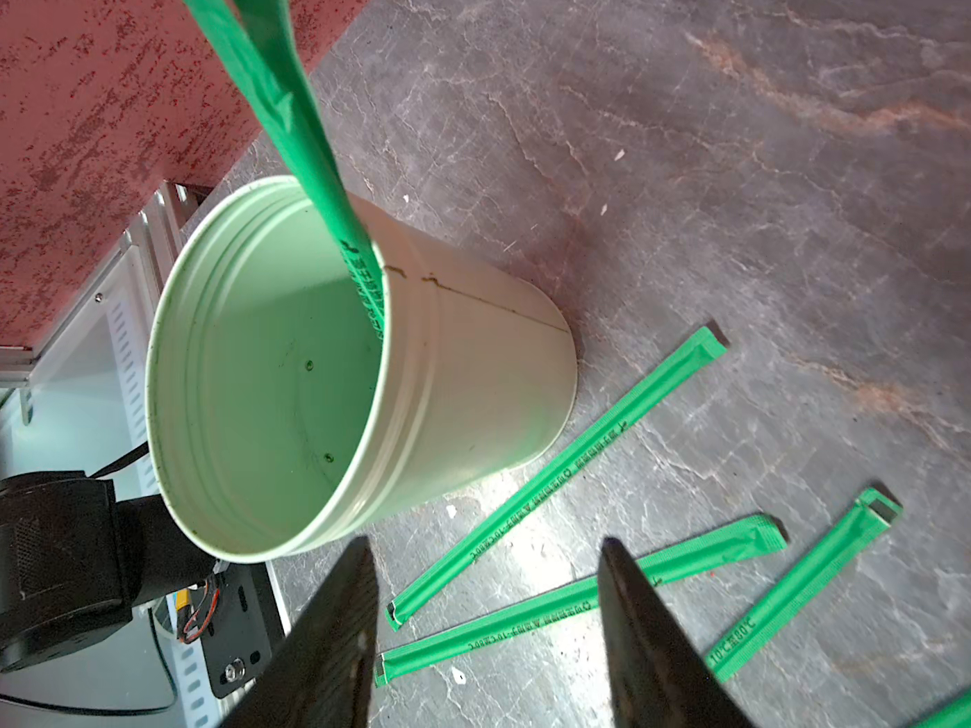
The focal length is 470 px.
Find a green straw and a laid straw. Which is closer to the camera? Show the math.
Green straw: pixel (703, 347), depth ≈ 22.0 cm
Laid straw: pixel (254, 46), depth ≈ 7.8 cm
Comparison: 7.8 < 22.0
Closer to the camera: laid straw
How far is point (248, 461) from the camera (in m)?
0.17
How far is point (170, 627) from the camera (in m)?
0.37
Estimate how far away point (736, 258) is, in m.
0.22
